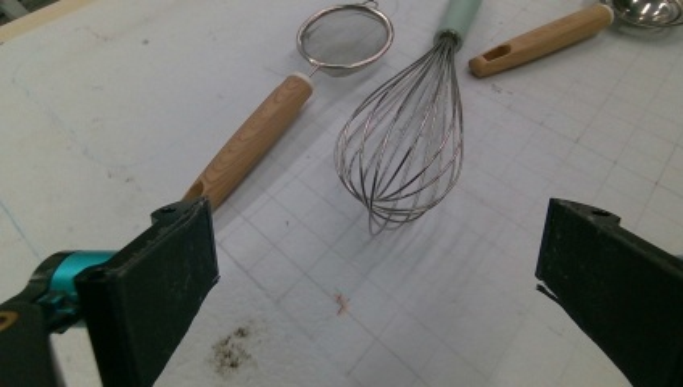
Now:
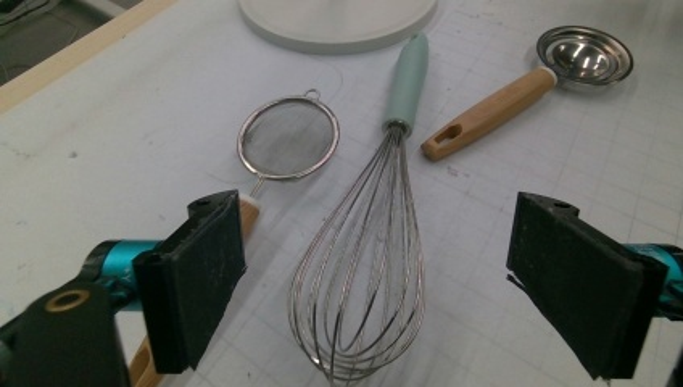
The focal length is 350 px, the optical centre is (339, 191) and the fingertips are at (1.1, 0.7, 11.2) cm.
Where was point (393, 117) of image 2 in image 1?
[447, 28]
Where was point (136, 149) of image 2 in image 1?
[201, 42]
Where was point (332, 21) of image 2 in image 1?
out of view
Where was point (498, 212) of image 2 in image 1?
[538, 125]
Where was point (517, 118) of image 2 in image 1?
[568, 52]
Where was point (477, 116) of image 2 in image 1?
[528, 40]
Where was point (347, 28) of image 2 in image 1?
out of view
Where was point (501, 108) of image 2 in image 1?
[553, 35]
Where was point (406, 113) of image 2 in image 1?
[460, 27]
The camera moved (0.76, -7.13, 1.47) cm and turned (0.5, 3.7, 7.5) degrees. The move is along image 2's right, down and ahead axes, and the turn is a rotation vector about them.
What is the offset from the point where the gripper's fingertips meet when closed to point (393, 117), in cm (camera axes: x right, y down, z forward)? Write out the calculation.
Same point in image 1: (447, 28)
Lens distortion: small
Without the rotation = (447, 28) rotated by (-0.5, -3.7, -7.5) degrees = (401, 23)
Shift in y = 23 - 117 = -94 px
Pixels from centre = 23 - 191 = -168 px
Depth = (focal length * move down - pixels from centre * move ahead) / shift = (350 * (-7.13) - (-168) * 1.47) / (-94) = (-2495.5 - (-246.96)) / (-94) = -2248.54 / (-94) = 23.9 cm
Right of the camera = (x - centre x) * depth / focal length = (393 - 339) * 23.9 / 350 = 3.7 cm
Down from the camera = (y - centre y) * depth / focal length = (117 - 191) * 23.9 / 350 = -5.1 cm
From the fingertips = (right, down, depth) - fingertips = (3.7, -5.1, 23.9) - (1.1, 0.7, 11.2) = (2.6, -5.8, 12.7) cm
Between the fingers? no
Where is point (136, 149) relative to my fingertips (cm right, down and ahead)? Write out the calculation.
Same point in image 1: (201, 42)
Lens distortion: small
Without the rotation = (201, 42) rotated by (-0.5, -3.7, -7.5) degrees = (156, 62)
Shift in y = 62 - 149 = -87 px
Pixels from centre = 62 - 191 = -129 px
Depth = (focal length * move down - pixels from centre * move ahead) / shift = (350 * (-7.13) - (-129) * 1.47) / (-87) = (-2495.5 - (-189.63)) / (-87) = -2305.87 / (-87) = 26.5 cm
Right of the camera ~ -15.5 cm
Down from the camera ~ -3.3 cm
From the fingertips = (right, down, depth) - fingertips = (-15.5, -3.3, 26.5) - (1.1, 0.7, 11.2) = (-16.6, -4.0, 15.3) cm
Between the fingers? no
